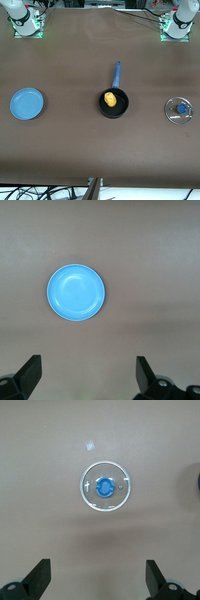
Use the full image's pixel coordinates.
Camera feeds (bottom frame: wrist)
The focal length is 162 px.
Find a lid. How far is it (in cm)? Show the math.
Location: (106, 486)
Opposite edges: (105, 460), (105, 511)
Size in the image = 511 − 460 = 51 px
Actual size ≈ 17.1 cm
Distance from the camera = focal length × actual size / size in the image = 162 × 17.1 / 51 = 54.3 cm
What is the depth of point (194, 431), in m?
0.525
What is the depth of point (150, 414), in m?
0.519
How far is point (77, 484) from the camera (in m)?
0.556
